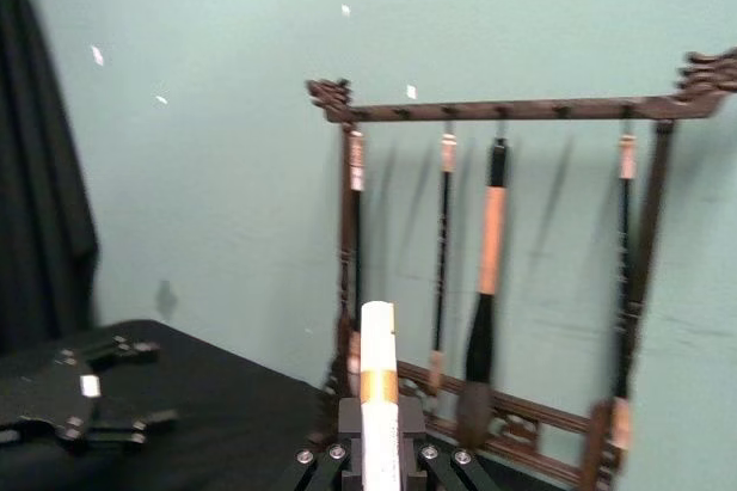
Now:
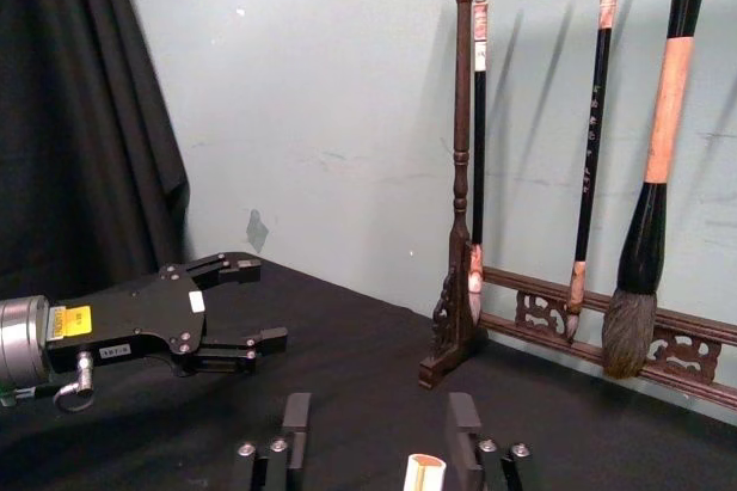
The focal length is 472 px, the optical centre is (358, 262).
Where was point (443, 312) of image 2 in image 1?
[328, 390]
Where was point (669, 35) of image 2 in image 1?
[487, 184]
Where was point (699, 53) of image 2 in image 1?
[521, 193]
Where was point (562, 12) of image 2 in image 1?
[425, 147]
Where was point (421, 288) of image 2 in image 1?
[315, 363]
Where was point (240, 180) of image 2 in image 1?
[152, 250]
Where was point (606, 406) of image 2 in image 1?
hidden
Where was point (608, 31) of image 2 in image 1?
[448, 174]
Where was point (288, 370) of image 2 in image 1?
[182, 446]
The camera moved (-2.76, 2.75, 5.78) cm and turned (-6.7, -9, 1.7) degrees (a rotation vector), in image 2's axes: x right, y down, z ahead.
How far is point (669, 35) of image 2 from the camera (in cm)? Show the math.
Same point in image 1: (487, 184)
Lens distortion: small
With the camera's turn undone = (487, 184) rotated by (6.7, 9, -1.7) degrees = (573, 114)
Shift in x = 573 - 669 = -96 px
Pixels from centre = 573 - 358 = 215 px
Depth = (focal length * move right - pixels from centre * move ahead) / shift = (472 * (-2.76) - 215 * 5.78) / (-96) = (-1302.72 - 1242.7) / (-96) = -2545.42 / (-96) = 26.5 cm
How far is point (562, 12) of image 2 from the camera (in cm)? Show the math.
Same point in image 1: (425, 147)
Lens distortion: small
With the camera's turn undone = (425, 147) rotated by (6.7, 9, -1.7) degrees = (503, 78)
Shift in y = 78 - 12 = 66 px
Pixels from centre = 78 - 262 = -184 px
Depth = (focal length * move down - pixels from centre * move ahead) / shift = (472 * 2.75 - (-184) * 5.78) / 66 = (1298 - (-1063.52)) / 66 = 2361.52 / 66 = 35.8 cm
